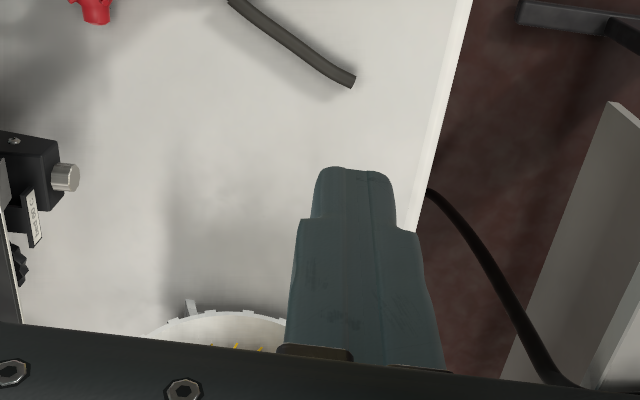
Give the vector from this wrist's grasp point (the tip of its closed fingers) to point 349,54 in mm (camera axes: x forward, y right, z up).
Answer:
(253, 13, 104)

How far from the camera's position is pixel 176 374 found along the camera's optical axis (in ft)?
0.237

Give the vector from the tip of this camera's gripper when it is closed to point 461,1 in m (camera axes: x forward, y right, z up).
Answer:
(0.234, 0.088, 0.135)

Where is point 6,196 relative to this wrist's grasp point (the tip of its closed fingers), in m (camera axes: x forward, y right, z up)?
(0.194, -0.201, 0.002)

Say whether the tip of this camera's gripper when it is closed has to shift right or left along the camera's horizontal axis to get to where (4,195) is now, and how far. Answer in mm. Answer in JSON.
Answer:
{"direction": "left", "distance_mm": 201}

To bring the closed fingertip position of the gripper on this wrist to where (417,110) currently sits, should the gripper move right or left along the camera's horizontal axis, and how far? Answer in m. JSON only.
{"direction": "right", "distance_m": 0.064}

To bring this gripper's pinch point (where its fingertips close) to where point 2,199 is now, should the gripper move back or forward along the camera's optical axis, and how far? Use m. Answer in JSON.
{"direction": "forward", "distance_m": 0.188}

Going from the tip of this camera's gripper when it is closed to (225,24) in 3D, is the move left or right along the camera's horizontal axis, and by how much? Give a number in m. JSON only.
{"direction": "left", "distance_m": 0.075}

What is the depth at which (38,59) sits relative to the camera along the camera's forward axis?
426 mm

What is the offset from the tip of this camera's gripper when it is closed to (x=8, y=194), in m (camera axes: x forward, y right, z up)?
(0.198, -0.202, 0.003)

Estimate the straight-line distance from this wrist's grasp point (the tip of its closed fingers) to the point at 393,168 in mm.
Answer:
301

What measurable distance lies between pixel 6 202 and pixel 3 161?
0.026 metres

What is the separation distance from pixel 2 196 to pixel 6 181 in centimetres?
1.1

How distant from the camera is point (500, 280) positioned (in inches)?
30.70

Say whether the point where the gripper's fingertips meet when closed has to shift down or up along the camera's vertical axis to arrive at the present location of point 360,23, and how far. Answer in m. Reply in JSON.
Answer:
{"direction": "up", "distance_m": 0.123}

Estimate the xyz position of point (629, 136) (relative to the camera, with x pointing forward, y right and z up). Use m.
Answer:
(0.691, 0.366, 0.075)

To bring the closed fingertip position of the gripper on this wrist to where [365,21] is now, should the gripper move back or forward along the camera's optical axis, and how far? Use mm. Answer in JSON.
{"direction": "forward", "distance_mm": 241}

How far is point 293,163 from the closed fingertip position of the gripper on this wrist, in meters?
0.299

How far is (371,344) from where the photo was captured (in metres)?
0.100
